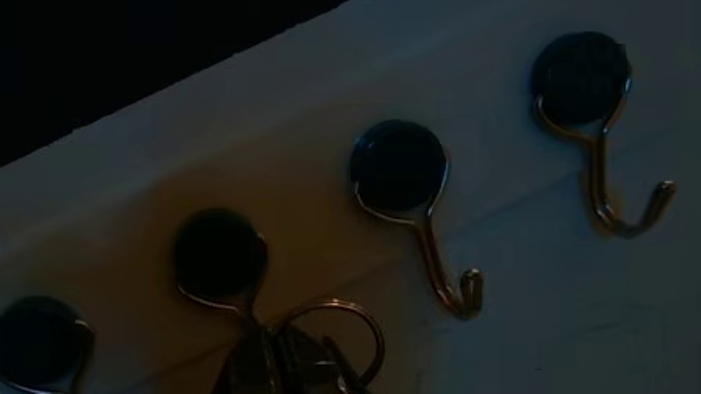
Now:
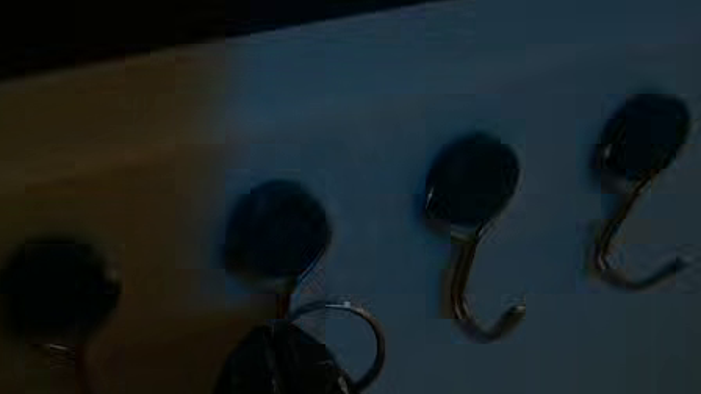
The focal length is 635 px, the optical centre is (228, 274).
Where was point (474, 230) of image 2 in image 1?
[420, 212]
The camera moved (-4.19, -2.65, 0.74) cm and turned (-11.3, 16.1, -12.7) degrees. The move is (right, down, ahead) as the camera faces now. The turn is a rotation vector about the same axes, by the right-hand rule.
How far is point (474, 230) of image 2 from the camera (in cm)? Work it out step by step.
Same point in image 1: (420, 212)
Lens distortion: small
With the camera's turn undone = (420, 212) rotated by (11.3, -16.1, 12.7) degrees = (263, 112)
Parallax in x = 263 - 474 = -211 px
Pixels from centre = 263 - 228 = 35 px
Depth = (focal length × move right - pixels from centre × move ahead) / parallax = (635 × (-4.19) - 35 × 0.74) / (-211) = (-2660.65 - 25.9) / (-211) = -2686.55 / (-211) = 12.7 cm
